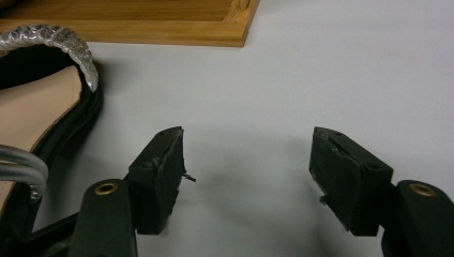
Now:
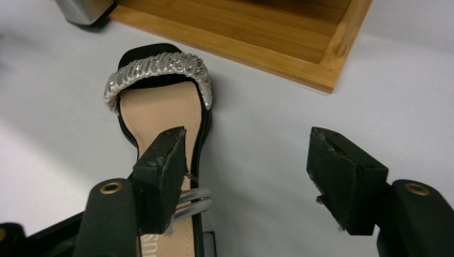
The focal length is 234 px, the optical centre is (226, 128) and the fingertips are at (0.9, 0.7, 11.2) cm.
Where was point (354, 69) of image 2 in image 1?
[264, 21]
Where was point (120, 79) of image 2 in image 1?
out of view
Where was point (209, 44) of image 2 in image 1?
[100, 30]
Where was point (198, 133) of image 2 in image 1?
[66, 115]
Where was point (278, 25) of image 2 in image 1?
[179, 0]
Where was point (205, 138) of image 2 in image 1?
[93, 124]
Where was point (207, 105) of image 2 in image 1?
[91, 85]
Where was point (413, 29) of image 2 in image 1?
out of view
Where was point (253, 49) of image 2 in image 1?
[151, 26]
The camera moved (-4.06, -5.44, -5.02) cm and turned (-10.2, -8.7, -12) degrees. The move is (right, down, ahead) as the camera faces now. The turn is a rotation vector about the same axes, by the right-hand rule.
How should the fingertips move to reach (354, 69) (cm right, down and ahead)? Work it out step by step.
In image 1: (264, 21)
Lens distortion: small
Corrected for the turn = (264, 21) rotated by (10.2, 8.7, 12) degrees = (338, -25)
Disparity in y = -25 − 69 = -94 px
Pixels from centre = -25 − 128 = -153 px
Depth = (focal length × move down − pixels from centre × move ahead) ÷ disparity = (234 × (-5.44) − (-153) × (-5.02)) ÷ (-94) = (-1272.96 − 768.06) ÷ (-94) = -2041.02 ÷ (-94) = 21.7 cm
Right of the camera = (x − centre x) × depth ÷ focal length = (354 − 226) × 21.7 ÷ 234 = 11.9 cm
Down from the camera = (y − centre y) × depth ÷ focal length = (69 − 128) × 21.7 ÷ 234 = -5.5 cm
Offset = (right, down, depth) − fingertips = (11.9, -5.5, 21.7) − (0.9, 0.7, 11.2) = (11.0, -6.2, 10.5) cm
Is that point where the fingertips would close? no
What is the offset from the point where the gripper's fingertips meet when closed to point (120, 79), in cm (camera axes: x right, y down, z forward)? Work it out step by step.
In image 1: out of view, so can't triangulate
Depth ≈ 20.9 cm
Right of the camera = (x − centre x) × depth ÷ focal length = (120 − 226) × 20.9 ÷ 234 = -9.5 cm
Down from the camera = (y − centre y) × depth ÷ focal length = (79 − 128) × 20.9 ÷ 234 = -4.4 cm
Offset = (right, down, depth) − fingertips = (-9.5, -4.4, 20.9) − (0.9, 0.7, 11.2) = (-10.4, -5.1, 9.7) cm
Is that point where the fingertips would close? no
